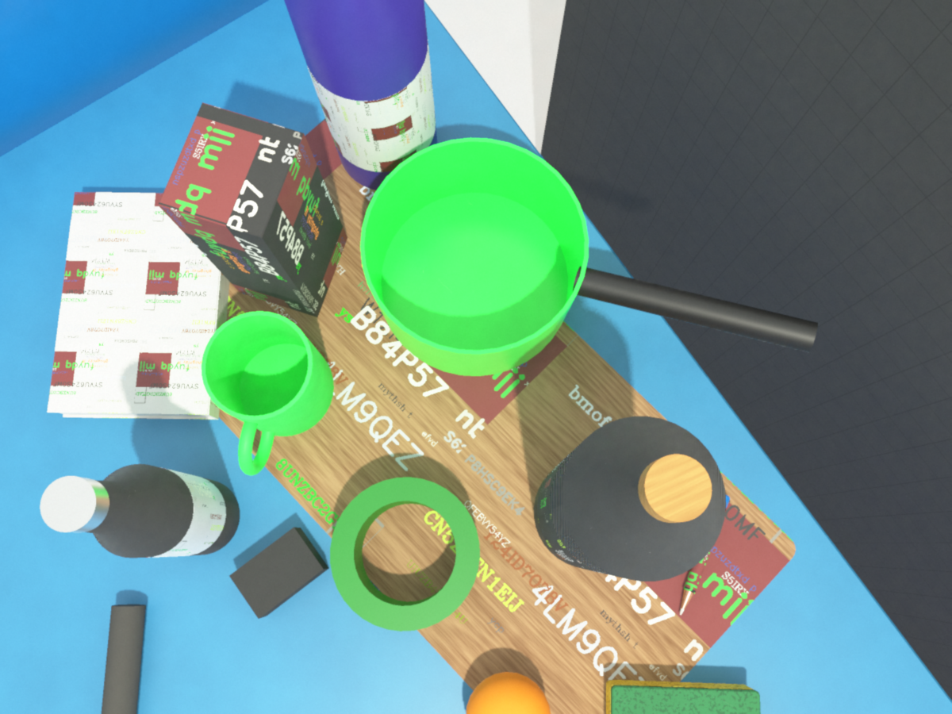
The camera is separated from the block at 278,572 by 64.8 cm.
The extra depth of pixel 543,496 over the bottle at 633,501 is 19.3 cm.
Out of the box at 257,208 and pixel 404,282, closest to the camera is the box at 257,208.
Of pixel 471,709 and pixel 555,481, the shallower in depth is pixel 555,481.
